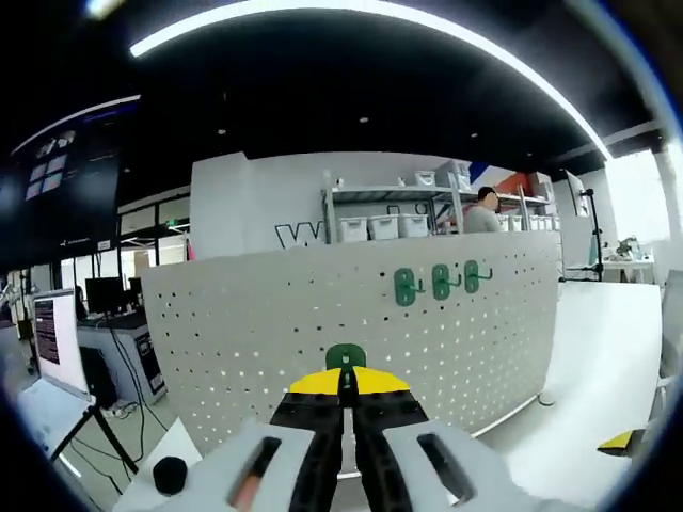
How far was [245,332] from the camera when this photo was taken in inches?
9.23

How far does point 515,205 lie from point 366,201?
2736mm

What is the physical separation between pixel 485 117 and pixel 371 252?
125.00 inches

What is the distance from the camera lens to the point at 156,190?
8.593ft

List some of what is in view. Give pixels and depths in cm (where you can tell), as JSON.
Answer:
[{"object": "green hook", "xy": [345, 356], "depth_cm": 12.7}, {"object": "window", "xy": [639, 196]}, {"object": "long ceiling light strip", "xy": [352, 4]}]

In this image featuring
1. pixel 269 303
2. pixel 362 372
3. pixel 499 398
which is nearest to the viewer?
pixel 362 372

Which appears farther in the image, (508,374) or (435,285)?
(508,374)

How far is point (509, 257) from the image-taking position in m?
0.278

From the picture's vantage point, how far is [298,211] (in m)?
2.650

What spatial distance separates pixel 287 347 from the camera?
240 mm

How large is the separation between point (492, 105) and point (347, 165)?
2.133 metres

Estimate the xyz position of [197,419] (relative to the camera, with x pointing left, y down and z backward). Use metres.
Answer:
(0.215, 0.233, -0.222)

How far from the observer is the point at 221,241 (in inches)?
93.52

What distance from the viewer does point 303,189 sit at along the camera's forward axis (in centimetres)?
266.2

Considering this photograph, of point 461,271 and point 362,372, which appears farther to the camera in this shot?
point 461,271

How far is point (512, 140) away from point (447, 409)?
3863mm

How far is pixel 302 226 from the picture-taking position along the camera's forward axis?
8.690 feet

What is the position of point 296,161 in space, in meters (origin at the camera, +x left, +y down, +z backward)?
(0.600, -1.296, -2.648)
